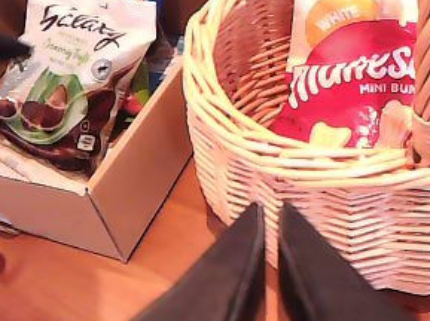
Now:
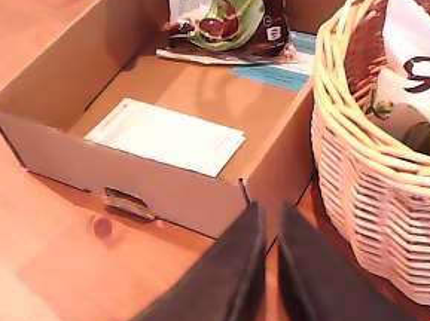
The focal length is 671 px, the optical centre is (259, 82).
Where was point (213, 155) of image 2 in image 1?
hidden
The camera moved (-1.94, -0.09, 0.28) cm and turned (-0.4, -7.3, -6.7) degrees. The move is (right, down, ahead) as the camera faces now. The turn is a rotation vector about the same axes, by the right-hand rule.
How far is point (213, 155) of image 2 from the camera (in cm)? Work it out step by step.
In image 1: hidden, so can't triangulate
Depth ~ 45.4 cm
